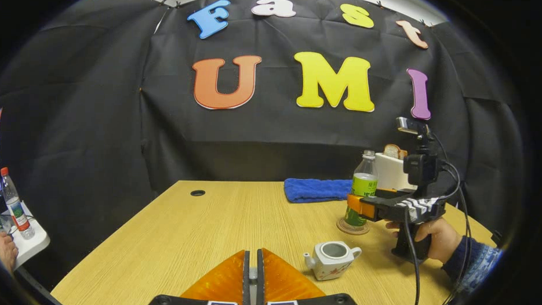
Operator: Is the bottle at (362, 184) farther from the camera than the spot at (336, 105), or is it the other way around?
Robot: I think the spot at (336, 105).
Operator: distance camera the small white teapot at (332, 258)
Robot: It's about 21.9cm away.
Operator: Is it the spot at (224, 154) or the wooden table at (182, 236) that's closer to the camera?
Robot: The wooden table at (182, 236) is in front.
Operator: What is the true 3D distance from the bottle at (362, 184) to the wooden table at (182, 236)?
Robot: 41.4cm or so.
Operator: What's the range from the camera to the spot at (216, 180)?
Robot: About 78.1cm.
Operator: What's the distance from my viewpoint to the spot at (138, 184)?
Robot: 67.2cm.
